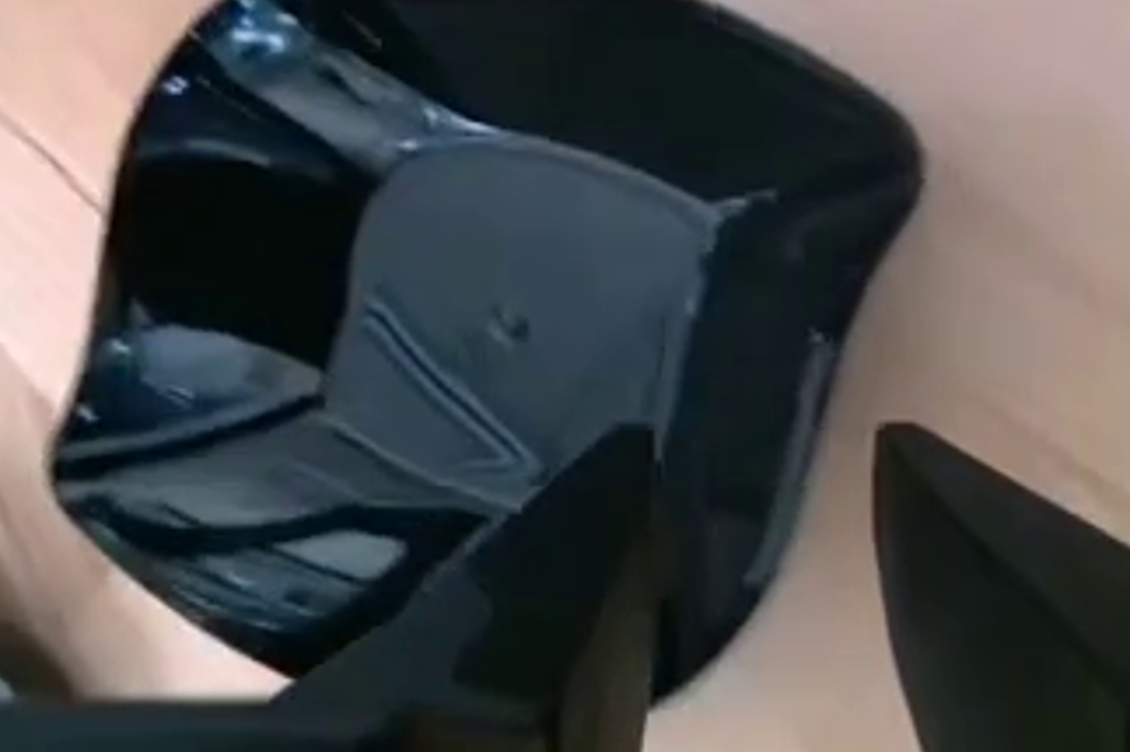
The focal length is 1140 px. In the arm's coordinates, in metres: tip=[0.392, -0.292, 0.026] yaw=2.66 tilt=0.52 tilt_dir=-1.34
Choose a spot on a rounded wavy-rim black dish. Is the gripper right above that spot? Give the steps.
Rounded wavy-rim black dish: pixel (474, 330)
Spot straight below the gripper: (774, 485)
Offset right in the image ≈ -0.027 m
Offset up in the image ≈ 0.015 m
Image right, in the arm's axes = (cos(yaw), sin(yaw)) = (cos(2.66), sin(2.66)) = (-0.886, 0.463)
Image up, in the arm's axes = (-sin(yaw), cos(yaw)) = (-0.463, -0.886)
Move = offset right * image right + offset up * image up = -0.027 * (-0.886, 0.463) + 0.015 * (-0.463, -0.886) = (0.017, -0.026) m
Goal = tip + move = (0.392, -0.292) + (0.017, -0.026) = (0.409, -0.318) m
Distance to move = sqrt(0.017^2 + (-0.026)^2) = 0.031 m
Lined up (within 0.02 m)? 0.031 >= 0.02, so no
